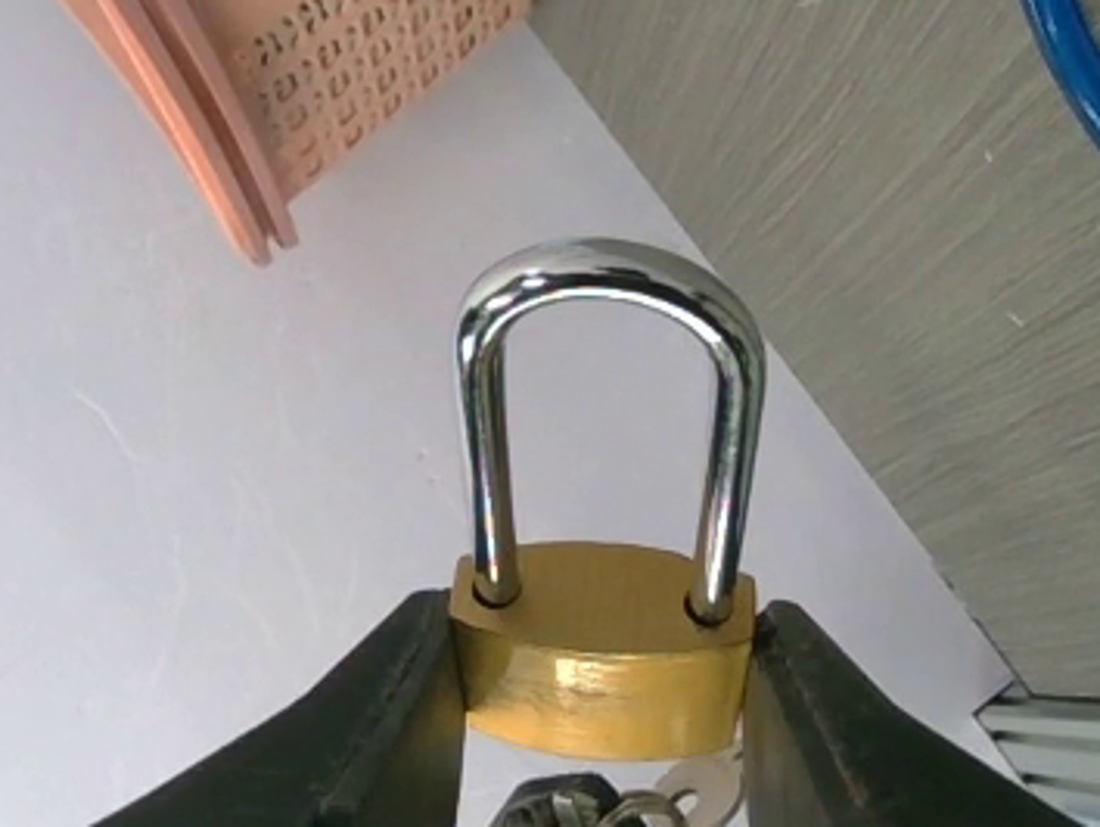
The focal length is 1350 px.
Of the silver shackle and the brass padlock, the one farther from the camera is the brass padlock.
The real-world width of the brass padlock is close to 3 centimetres.
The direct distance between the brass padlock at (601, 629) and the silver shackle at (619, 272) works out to 4 centimetres.
